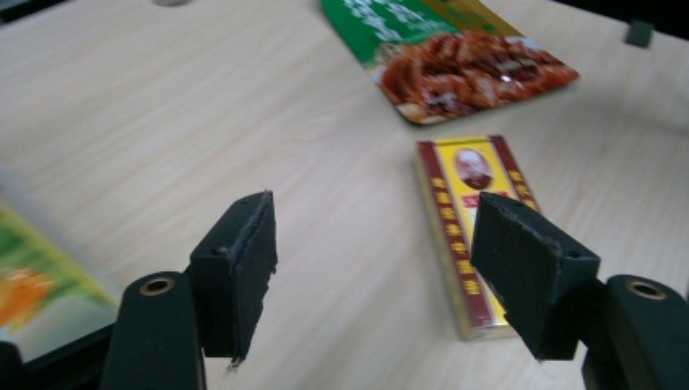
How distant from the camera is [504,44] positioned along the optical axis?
322 millimetres

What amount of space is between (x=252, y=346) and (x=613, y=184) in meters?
0.252

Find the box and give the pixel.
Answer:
(467, 226)

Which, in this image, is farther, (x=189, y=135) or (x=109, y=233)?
(x=189, y=135)

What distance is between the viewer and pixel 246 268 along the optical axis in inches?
2.92

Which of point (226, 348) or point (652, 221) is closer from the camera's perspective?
point (226, 348)

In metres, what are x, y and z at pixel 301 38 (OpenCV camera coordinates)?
(-0.042, -0.153, 0.343)

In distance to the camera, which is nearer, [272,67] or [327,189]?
[327,189]

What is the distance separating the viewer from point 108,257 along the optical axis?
0.690 ft

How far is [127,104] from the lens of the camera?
28.9 centimetres

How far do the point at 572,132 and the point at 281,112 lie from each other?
0.737 feet

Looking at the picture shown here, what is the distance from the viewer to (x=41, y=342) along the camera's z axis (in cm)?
13.7

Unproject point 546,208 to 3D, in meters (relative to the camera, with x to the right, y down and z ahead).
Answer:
(0.131, 0.009, 0.227)

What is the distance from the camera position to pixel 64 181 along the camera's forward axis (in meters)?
0.244

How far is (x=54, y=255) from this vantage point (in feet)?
0.468

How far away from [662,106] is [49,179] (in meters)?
0.467

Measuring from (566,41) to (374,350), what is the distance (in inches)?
13.31

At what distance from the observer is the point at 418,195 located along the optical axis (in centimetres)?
23.4
